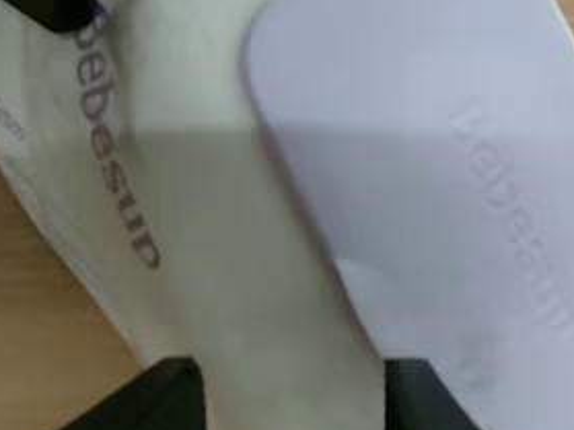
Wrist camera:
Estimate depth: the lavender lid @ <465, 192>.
141 millimeters
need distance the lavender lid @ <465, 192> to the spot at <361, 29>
34 millimeters
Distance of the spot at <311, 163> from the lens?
131 millimeters
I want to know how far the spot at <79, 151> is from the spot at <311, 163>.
45 millimeters
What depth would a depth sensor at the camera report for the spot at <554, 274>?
149 millimeters
